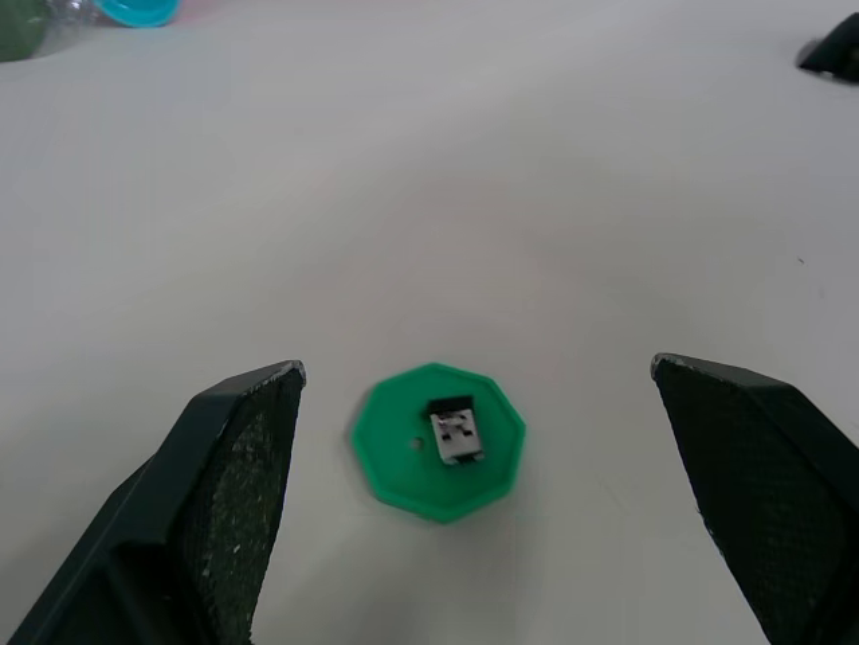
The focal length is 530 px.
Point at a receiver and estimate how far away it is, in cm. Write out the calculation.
Location: (455, 432)
Endpoints: (448, 398), (461, 463)
Apparent span = sqrt((461 - 448)^2 + (463 - 398)^2) = 66 px
Physical span: about 2.0 cm
Distance = focal length * physical span / apparent span = 530 * 2.0 / 66 = 16.1 cm
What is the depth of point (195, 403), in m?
0.073
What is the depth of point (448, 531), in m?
0.143
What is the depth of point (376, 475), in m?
0.150
